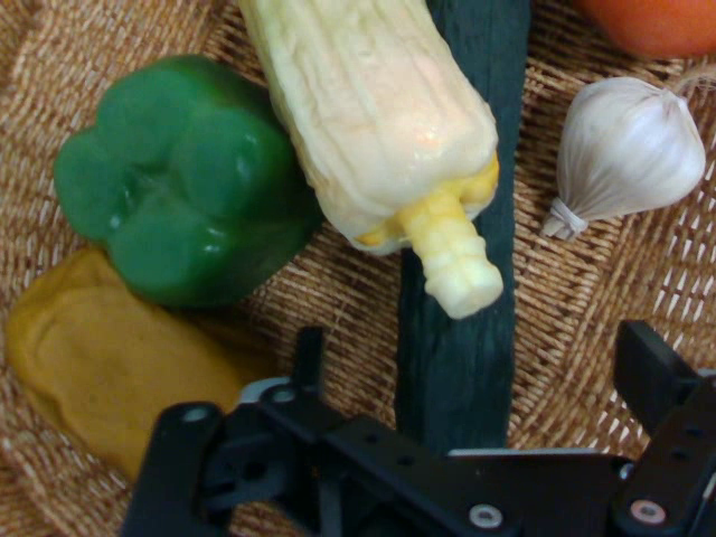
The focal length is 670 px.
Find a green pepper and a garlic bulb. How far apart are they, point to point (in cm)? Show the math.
Green pepper: pixel (185, 179), depth ≈ 18.6 cm
Garlic bulb: pixel (627, 145), depth ≈ 21.4 cm
Difference across the image ≈ 13.3 cm
Depth difference = 21.4 - 18.6 = 2.8 cm
Distance = sqrt(difference across the image^2 + depth difference^2) = sqrt(13.3^2 + 2.8^2) = 13.6 cm
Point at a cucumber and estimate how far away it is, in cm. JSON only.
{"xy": [465, 369], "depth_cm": 19.0}
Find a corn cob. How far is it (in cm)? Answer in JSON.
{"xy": [380, 123], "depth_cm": 16.5}
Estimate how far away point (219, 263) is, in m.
0.20
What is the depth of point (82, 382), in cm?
20.2
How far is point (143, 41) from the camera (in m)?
0.25
